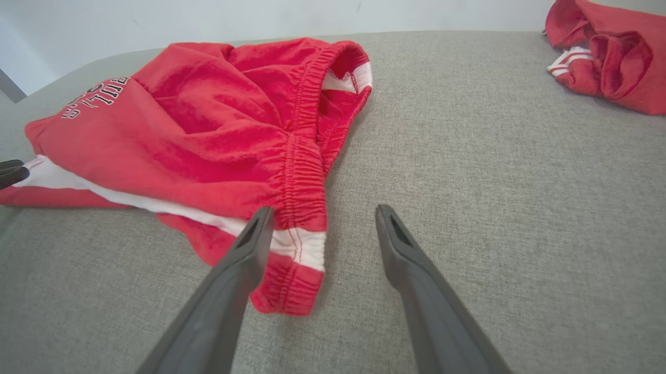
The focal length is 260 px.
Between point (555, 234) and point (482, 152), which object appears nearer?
point (555, 234)

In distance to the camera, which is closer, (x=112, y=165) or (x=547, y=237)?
(x=547, y=237)

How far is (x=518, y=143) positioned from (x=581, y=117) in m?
0.06

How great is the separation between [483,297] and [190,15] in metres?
0.79

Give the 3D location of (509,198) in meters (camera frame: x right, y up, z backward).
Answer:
(0.099, 0.004, -0.141)

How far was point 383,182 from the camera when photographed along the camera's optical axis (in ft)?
0.52

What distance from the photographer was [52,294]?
0.15 m

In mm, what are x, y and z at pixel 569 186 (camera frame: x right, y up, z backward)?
(135, 11, -141)

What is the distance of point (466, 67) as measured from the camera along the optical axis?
23.4cm

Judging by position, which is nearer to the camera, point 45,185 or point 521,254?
point 521,254

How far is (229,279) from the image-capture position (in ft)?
0.24

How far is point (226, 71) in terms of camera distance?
17.3 centimetres

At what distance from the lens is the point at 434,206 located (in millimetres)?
143

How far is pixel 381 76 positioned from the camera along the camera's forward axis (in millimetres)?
236

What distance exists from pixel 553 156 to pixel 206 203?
0.20 metres

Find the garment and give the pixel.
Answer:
[207, 130]

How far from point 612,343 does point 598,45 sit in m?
0.23

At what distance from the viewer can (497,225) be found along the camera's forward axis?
0.13 metres
